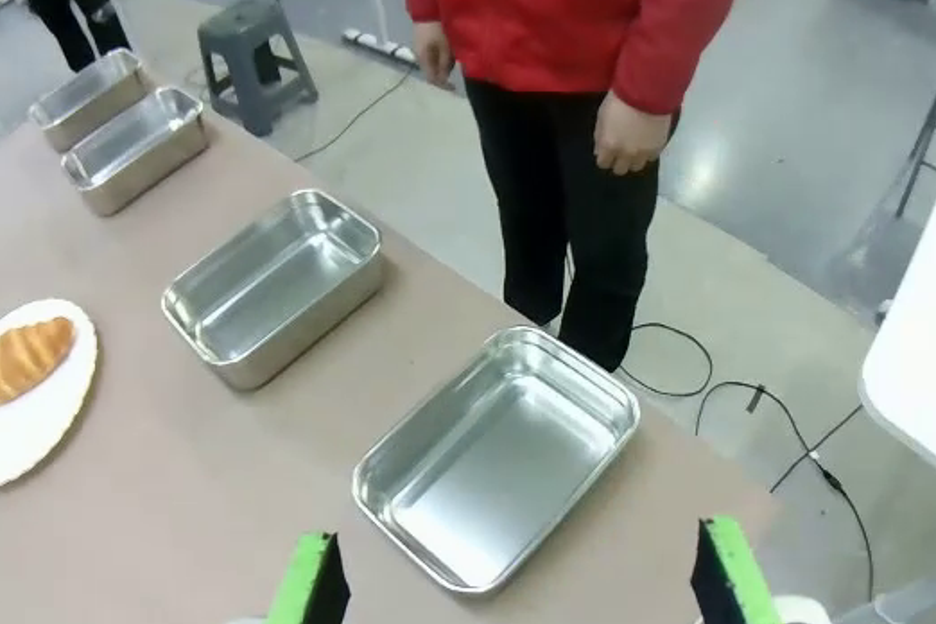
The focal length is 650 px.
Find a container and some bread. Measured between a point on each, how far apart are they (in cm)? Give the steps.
Container: at (259, 300), depth ≈ 57.8 cm
Bread: at (27, 354), depth ≈ 53.1 cm
Offset in the image plane ≈ 24.7 cm
Depth offset = 57.8 − 53.1 = 4.7 cm
Straight-line distance = √(offset in the image plane² + depth offset²) = √(24.7² + 4.7²) = 25.1 cm
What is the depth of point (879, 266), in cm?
168.1
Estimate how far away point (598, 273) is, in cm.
114.8
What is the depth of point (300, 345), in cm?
53.2
